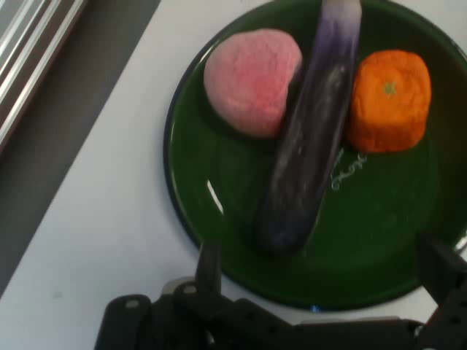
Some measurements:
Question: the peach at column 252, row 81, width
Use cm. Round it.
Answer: Roughly 6 cm.

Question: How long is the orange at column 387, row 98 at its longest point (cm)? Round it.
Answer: Roughly 7 cm.

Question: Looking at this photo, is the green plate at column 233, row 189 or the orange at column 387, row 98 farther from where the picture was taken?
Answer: The green plate.

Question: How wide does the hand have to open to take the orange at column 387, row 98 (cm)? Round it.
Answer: Roughly 5 cm.

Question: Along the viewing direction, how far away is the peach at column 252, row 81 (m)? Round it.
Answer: Roughly 0.29 m.

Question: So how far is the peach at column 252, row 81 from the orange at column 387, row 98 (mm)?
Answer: Roughly 87 mm.

